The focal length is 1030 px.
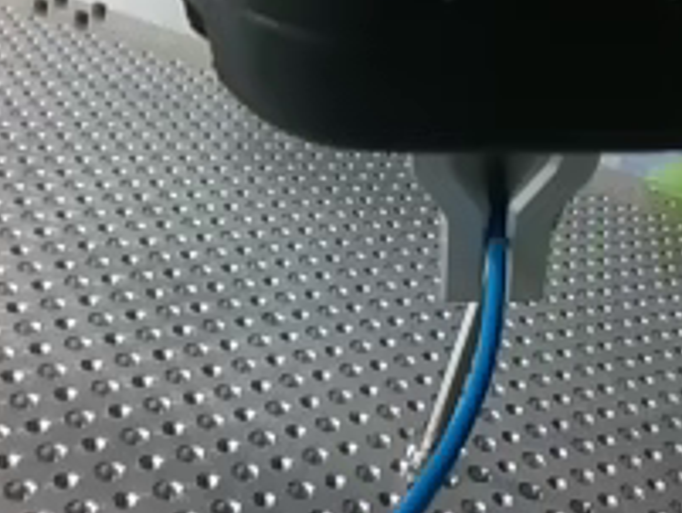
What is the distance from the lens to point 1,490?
0.326 meters

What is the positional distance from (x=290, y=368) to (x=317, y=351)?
0.020 m

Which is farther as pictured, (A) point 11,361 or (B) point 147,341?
(B) point 147,341

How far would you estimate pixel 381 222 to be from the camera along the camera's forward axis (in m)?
0.556

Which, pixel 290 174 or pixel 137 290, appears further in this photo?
pixel 290 174

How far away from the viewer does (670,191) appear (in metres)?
0.709

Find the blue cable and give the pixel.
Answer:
(452, 429)

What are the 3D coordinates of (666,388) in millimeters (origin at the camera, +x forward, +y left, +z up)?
(471, -151, -62)

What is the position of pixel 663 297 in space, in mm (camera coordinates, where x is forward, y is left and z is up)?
(558, -178, -23)

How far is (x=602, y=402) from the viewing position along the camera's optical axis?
0.447 metres

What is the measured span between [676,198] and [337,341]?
0.360 meters

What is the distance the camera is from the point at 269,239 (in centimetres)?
51.0

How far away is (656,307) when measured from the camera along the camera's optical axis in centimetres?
54.4

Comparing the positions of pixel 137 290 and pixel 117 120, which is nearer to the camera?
pixel 137 290

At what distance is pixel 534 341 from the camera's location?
482mm

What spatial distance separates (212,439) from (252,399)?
31mm

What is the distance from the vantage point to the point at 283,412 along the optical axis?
39.6 cm

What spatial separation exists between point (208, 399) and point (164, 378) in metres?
0.019
